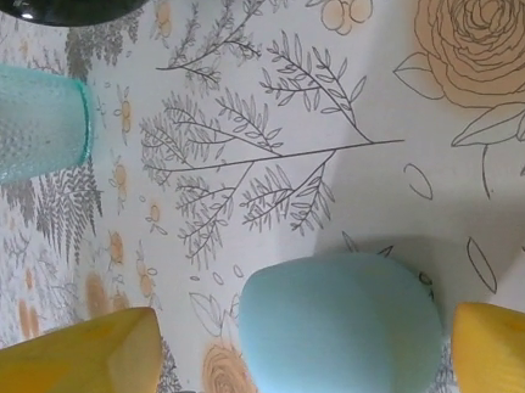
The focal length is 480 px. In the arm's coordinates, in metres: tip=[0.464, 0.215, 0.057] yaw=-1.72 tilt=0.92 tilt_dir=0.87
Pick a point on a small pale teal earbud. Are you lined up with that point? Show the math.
Small pale teal earbud: pixel (341, 336)
Going straight down, the gripper lands at: (364, 308)
Gap right in the image ≈ -0.006 m
Gap up in the image ≈ -0.008 m
Image right, in the arm's axes = (cos(yaw), sin(yaw)) = (cos(-1.72), sin(-1.72)) = (-0.149, -0.989)
Image up, in the arm's axes = (-sin(yaw), cos(yaw)) = (0.989, -0.149)
Move = gap right · image right + gap up · image up = -0.006 · (-0.149, -0.989) + (-0.008) · (0.989, -0.149) = (-0.007, 0.007) m
Goal = tip + move = (0.464, 0.215) + (-0.007, 0.007) = (0.457, 0.222) m
Distance to move = √((-0.007)² + 0.007²) = 0.010 m
Lined up (within 0.02 m)? 0.010 < 0.02, so yes
